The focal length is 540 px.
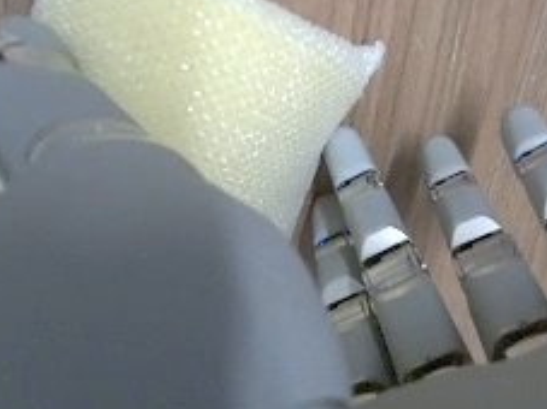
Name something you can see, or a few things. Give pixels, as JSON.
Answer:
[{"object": "sponge", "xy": [203, 34]}]

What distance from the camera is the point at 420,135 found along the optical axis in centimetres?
21.4

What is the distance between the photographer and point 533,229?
0.255 m

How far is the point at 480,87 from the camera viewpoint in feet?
0.698

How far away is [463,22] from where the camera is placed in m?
0.199
